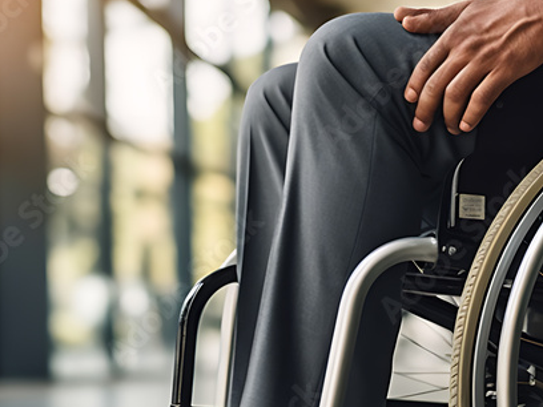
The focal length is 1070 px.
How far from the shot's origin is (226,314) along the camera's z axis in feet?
4.00

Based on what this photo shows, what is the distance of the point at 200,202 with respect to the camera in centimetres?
1013

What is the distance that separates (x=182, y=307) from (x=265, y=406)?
0.95 ft

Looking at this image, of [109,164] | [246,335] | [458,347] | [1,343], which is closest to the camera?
[458,347]

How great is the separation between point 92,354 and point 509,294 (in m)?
7.44

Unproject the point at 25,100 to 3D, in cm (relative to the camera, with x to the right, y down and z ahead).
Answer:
(-163, -69, 720)

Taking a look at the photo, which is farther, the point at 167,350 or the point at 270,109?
the point at 167,350

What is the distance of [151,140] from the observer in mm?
9078

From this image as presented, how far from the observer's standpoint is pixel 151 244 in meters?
9.22

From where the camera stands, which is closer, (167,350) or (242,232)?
(242,232)

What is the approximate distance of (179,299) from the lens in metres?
9.89

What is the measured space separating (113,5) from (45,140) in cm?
153

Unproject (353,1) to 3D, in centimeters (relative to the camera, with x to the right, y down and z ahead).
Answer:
(104, -256, 1363)

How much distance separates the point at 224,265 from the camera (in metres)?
1.22

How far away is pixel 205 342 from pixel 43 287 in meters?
5.23

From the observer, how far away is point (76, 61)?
7.85 metres

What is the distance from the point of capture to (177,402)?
1124 millimetres

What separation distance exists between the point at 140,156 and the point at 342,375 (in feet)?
26.7

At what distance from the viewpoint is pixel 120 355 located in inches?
343

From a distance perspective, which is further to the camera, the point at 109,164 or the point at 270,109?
the point at 109,164

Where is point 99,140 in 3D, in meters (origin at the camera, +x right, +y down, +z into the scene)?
(-1.30, -0.48, 8.16)

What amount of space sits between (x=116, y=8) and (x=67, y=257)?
2045mm

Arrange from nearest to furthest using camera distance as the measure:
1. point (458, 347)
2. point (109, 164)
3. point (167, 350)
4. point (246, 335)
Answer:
point (458, 347), point (246, 335), point (109, 164), point (167, 350)
